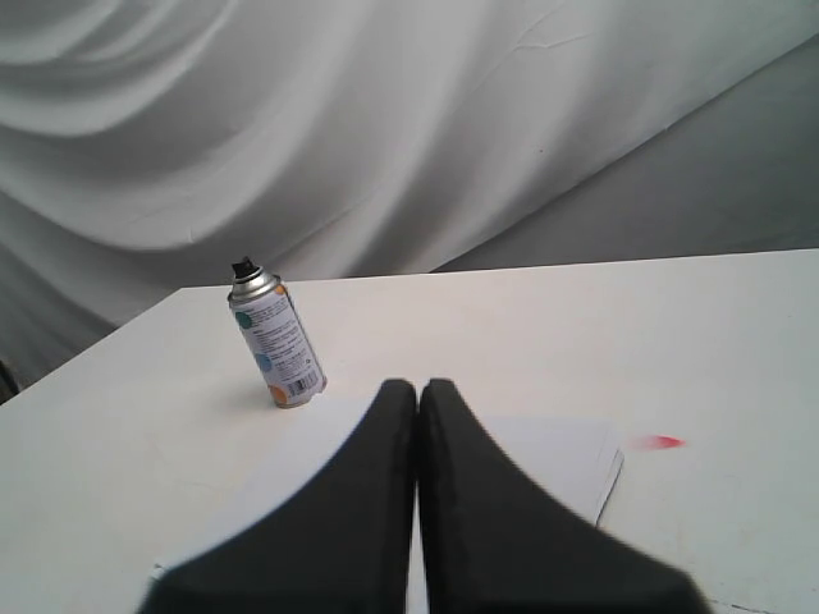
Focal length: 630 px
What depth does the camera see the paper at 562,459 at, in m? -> 0.458 m
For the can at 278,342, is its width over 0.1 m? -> No
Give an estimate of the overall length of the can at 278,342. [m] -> 0.162 m
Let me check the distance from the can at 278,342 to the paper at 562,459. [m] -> 0.312 m
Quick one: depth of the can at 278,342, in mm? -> 641 mm
